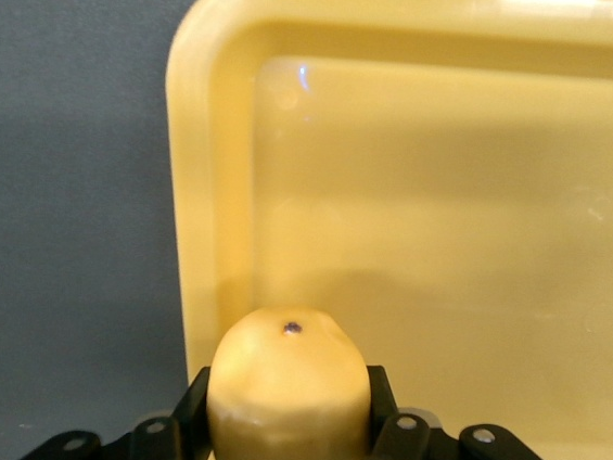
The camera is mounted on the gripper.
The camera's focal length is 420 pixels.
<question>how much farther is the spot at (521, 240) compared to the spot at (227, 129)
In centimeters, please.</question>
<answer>Looks like 2.6 cm.</answer>
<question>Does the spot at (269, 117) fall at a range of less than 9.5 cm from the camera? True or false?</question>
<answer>false</answer>
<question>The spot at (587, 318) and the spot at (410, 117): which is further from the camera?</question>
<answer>The spot at (587, 318) is further away.</answer>
